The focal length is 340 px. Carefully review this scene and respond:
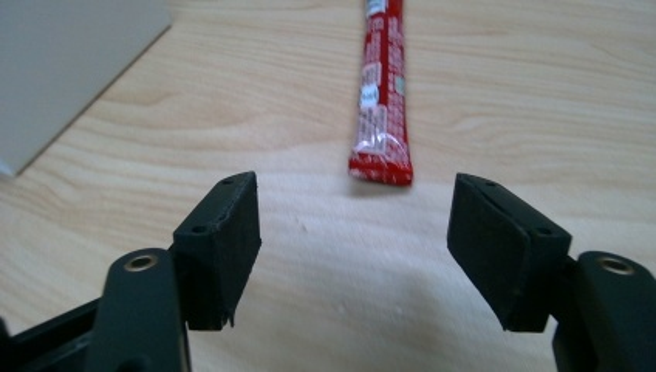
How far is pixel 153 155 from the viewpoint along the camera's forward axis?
0.161m

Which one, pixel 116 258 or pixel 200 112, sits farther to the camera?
pixel 200 112

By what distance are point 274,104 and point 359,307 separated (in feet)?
0.355

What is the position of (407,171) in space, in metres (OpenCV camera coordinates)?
(0.033, -0.006, 0.140)

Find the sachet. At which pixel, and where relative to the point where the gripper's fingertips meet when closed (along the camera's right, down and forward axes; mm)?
(382,109), offset (16, -41, 40)

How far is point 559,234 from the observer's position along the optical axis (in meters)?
0.066

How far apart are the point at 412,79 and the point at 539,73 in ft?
0.216

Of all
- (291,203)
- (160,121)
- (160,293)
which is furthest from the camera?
(160,121)

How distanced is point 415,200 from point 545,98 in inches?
3.54

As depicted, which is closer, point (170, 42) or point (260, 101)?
point (260, 101)

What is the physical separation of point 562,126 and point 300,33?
0.149 meters

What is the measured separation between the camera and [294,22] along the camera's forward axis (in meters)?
0.210

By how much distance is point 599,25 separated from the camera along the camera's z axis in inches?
7.52

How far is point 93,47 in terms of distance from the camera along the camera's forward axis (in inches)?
6.85

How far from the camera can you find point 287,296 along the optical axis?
0.123 m

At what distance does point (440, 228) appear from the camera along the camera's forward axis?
133 mm

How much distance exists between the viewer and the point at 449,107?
0.166 metres

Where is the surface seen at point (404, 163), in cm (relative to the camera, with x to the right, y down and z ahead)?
(3.2, -0.9, 14.0)
